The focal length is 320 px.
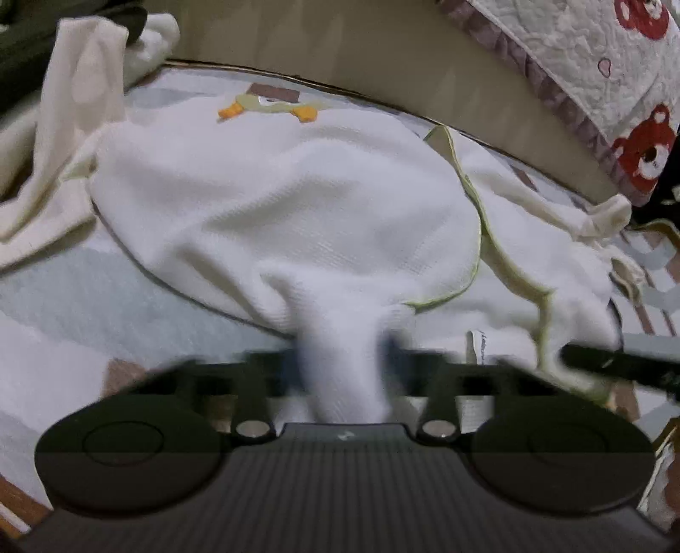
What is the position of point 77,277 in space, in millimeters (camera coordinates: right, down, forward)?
(-178, 7, 158)

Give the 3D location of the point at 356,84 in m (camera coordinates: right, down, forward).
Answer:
(0.022, -0.289, 0.444)

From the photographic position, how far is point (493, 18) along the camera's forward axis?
0.325 metres

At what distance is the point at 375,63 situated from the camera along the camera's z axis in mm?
415

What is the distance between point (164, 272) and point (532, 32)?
0.577 m

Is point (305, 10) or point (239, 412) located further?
point (305, 10)

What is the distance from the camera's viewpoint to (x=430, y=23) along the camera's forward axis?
1.157ft

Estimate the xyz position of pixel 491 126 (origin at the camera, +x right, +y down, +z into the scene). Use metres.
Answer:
(0.261, -0.248, 0.474)

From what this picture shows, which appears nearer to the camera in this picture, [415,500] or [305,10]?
[415,500]

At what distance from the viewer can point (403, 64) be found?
0.412 m

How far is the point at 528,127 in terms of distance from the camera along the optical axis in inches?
18.14

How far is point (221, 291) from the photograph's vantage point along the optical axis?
0.167 m

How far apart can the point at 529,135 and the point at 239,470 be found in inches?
24.55

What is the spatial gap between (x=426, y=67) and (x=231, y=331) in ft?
1.529

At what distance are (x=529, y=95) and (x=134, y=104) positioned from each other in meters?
0.582

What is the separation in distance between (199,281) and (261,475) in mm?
138

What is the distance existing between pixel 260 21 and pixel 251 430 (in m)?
0.518

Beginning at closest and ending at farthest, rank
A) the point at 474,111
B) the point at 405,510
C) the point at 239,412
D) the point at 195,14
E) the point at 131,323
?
the point at 405,510, the point at 239,412, the point at 131,323, the point at 195,14, the point at 474,111

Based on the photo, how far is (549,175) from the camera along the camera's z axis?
1.731ft

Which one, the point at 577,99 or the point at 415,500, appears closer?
the point at 415,500

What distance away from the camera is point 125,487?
0.038m

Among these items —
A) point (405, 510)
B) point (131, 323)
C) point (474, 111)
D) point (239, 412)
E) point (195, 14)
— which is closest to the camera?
point (405, 510)

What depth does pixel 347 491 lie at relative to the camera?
46mm
